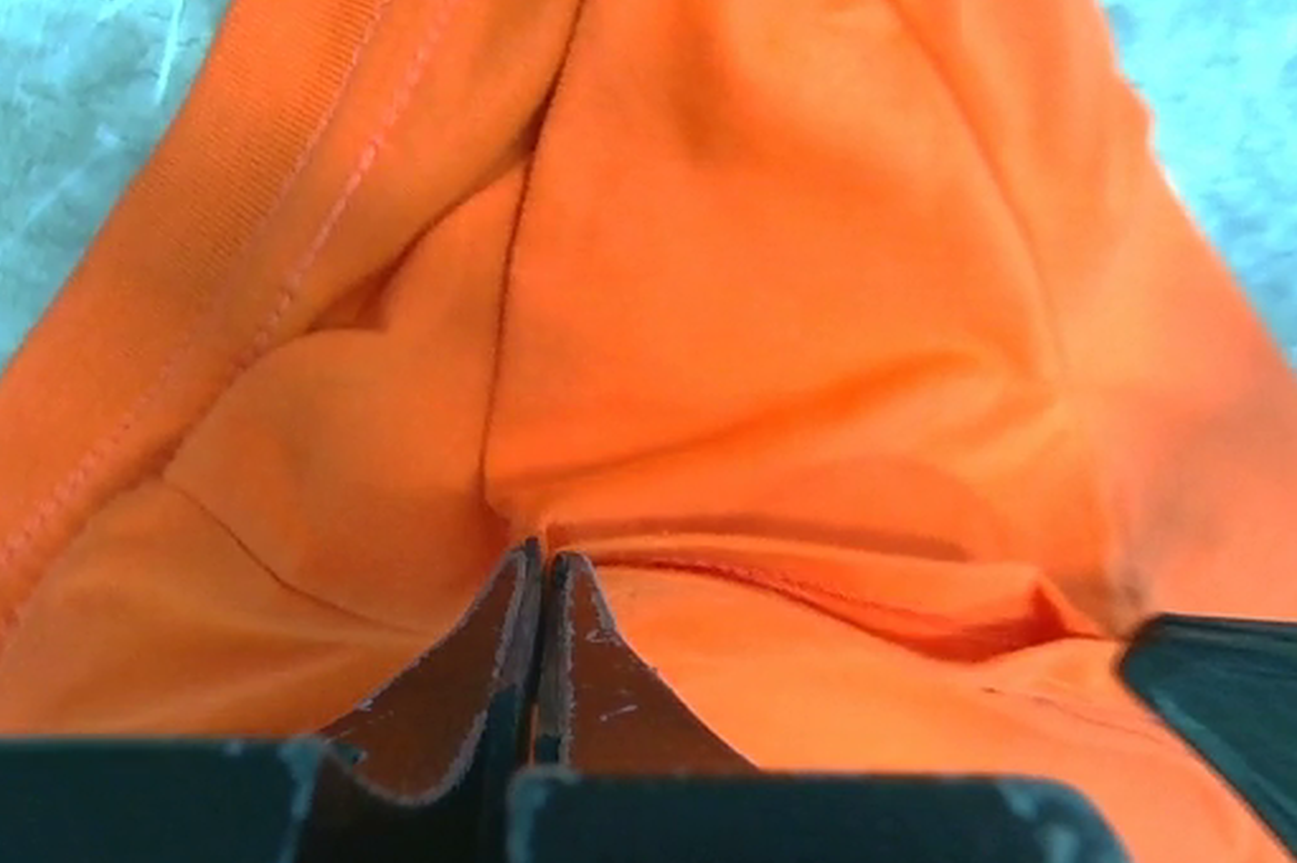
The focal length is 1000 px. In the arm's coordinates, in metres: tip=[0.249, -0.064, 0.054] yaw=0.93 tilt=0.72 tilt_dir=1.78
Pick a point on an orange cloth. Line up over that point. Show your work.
Orange cloth: pixel (684, 209)
Going straight down, the gripper lands at: (475, 504)
Error right in the picture ≈ 0.043 m
Error up in the picture ≈ 0.048 m
Picture right, in the arm's axes = (cos(yaw), sin(yaw)) = (cos(0.93), sin(0.93)) = (0.598, 0.802)
Picture up, in the arm's axes = (-sin(yaw), cos(yaw)) = (-0.802, 0.598)
Move = error right × picture right + error up × picture up = 0.043 × (0.598, 0.802) + 0.048 × (-0.802, 0.598) = (-0.013, 0.063) m
New position = tip + move = (0.249, -0.064) + (-0.013, 0.063) = (0.236, -0.001) m
Length of the move = √((-0.013)² + 0.063²) = 0.064 m
Lined up before moving (within 0.02 m)? 0.064 ≥ 0.02, so no
